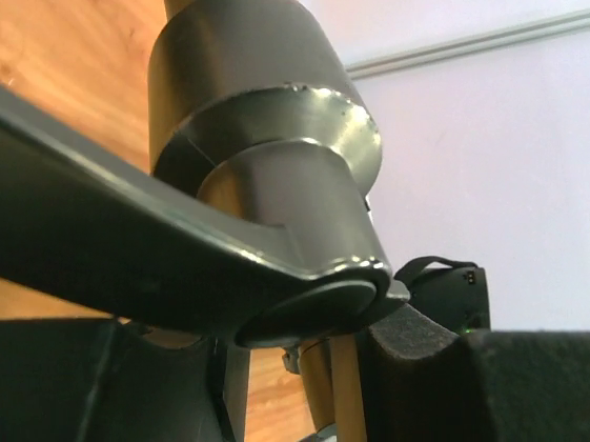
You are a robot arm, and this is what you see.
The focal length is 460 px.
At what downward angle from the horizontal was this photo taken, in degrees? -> About 22°.
